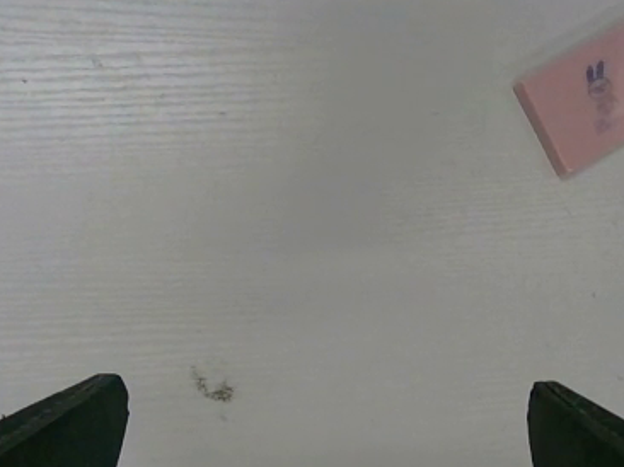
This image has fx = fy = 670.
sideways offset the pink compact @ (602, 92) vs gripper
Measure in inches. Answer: 5.2 to the right
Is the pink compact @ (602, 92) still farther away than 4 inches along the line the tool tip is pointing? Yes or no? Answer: yes
